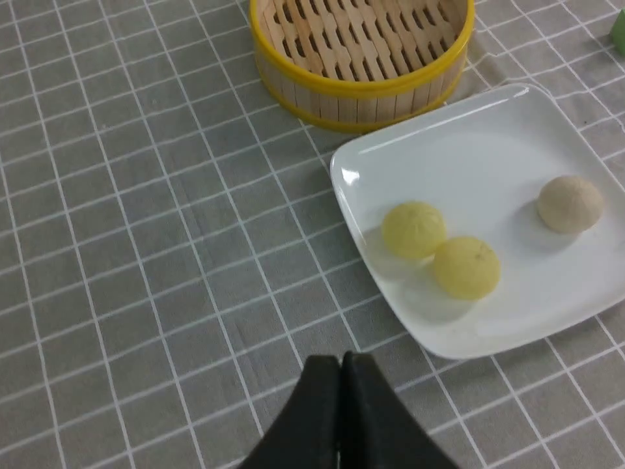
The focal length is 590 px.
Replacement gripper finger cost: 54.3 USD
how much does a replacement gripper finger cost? A replacement gripper finger costs 54.3 USD.
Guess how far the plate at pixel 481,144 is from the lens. 55.7cm.
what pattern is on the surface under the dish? It has a grid of pale lines on a grey background.
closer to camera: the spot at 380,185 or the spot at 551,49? The spot at 380,185.
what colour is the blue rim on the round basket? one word Yellow
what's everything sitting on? a grey tile-patterned surface
